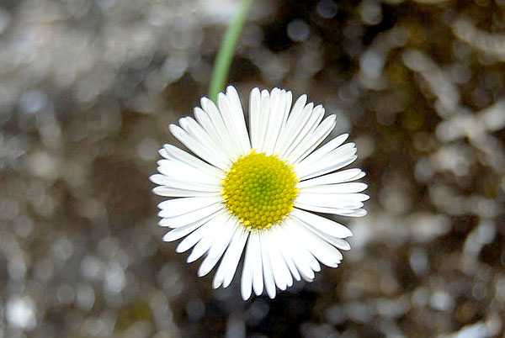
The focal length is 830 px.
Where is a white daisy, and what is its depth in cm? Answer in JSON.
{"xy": [258, 190], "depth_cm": 8.2}
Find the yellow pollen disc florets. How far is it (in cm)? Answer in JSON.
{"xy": [259, 190], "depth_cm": 8.2}
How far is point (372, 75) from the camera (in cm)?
10.9
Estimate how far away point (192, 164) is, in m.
0.081
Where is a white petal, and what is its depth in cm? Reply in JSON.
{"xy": [187, 182], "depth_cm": 8.0}
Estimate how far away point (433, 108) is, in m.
0.108
